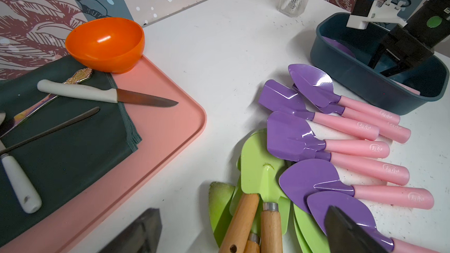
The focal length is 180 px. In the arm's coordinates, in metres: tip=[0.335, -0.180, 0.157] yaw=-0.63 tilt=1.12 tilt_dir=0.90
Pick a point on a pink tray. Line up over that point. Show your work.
Pink tray: pixel (168, 128)
Where the gripper would land: (234, 233)
Offset right in the picture ≈ -0.105 m
Offset up in the picture ≈ 0.132 m
Picture right, in the arm's axes = (cos(yaw), sin(yaw)) = (cos(-0.63), sin(-0.63)) = (0.808, -0.589)
Picture up, in the arm's axes = (-sin(yaw), cos(yaw)) = (0.589, 0.808)
Move = offset right × picture right + offset up × picture up = -0.105 × (0.808, -0.589) + 0.132 × (0.589, 0.808) = (-0.007, 0.169) m
New position = tip + move = (0.335, -0.180) + (-0.007, 0.169) = (0.328, -0.011) m
Length of the move = √((-0.007)² + 0.169²) = 0.169 m
Lined up already (within 0.02 m)? 0.169 ≥ 0.02, so no
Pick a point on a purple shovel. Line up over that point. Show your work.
Purple shovel: pixel (280, 99)
Where the gripper would land: (234, 233)
Offset right in the picture ≈ 0.077 m
Offset up in the picture ≈ 0.192 m
Picture right, in the arm's axes = (cos(yaw), sin(yaw)) = (cos(-0.63), sin(-0.63)) = (0.808, -0.589)
Picture up, in the arm's axes = (-sin(yaw), cos(yaw)) = (0.589, 0.808)
Move = offset right × picture right + offset up × picture up = 0.077 × (0.808, -0.589) + 0.192 × (0.589, 0.808) = (0.175, 0.110) m
New position = tip + move = (0.335, -0.180) + (0.175, 0.110) = (0.510, -0.070) m
Length of the move = √(0.175² + 0.110²) = 0.207 m
Lined up already (within 0.02 m)? 0.207 ≥ 0.02, so no
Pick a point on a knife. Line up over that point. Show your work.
Knife: pixel (112, 95)
Where the gripper would land: (234, 233)
Offset right in the picture ≈ -0.199 m
Offset up in the picture ≈ 0.174 m
Picture right, in the arm's axes = (cos(yaw), sin(yaw)) = (cos(-0.63), sin(-0.63)) = (0.808, -0.589)
Picture up, in the arm's axes = (-sin(yaw), cos(yaw)) = (0.589, 0.808)
Move = offset right × picture right + offset up × picture up = -0.199 × (0.808, -0.589) + 0.174 × (0.589, 0.808) = (-0.058, 0.258) m
New position = tip + move = (0.335, -0.180) + (-0.058, 0.258) = (0.277, 0.078) m
Length of the move = √((-0.058)² + 0.258²) = 0.264 m
Lined up already (within 0.02 m)? 0.264 ≥ 0.02, so no
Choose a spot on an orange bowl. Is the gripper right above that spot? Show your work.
Orange bowl: pixel (105, 43)
Where the gripper would land: (234, 233)
Offset right in the picture ≈ -0.244 m
Offset up in the picture ≈ 0.273 m
Picture right, in the arm's axes = (cos(yaw), sin(yaw)) = (cos(-0.63), sin(-0.63)) = (0.808, -0.589)
Picture up, in the arm's axes = (-sin(yaw), cos(yaw)) = (0.589, 0.808)
Move = offset right × picture right + offset up × picture up = -0.244 × (0.808, -0.589) + 0.273 × (0.589, 0.808) = (-0.036, 0.364) m
New position = tip + move = (0.335, -0.180) + (-0.036, 0.364) = (0.299, 0.184) m
Length of the move = √((-0.036)² + 0.364²) = 0.366 m
Lined up (within 0.02 m)? 0.366 ≥ 0.02, so no
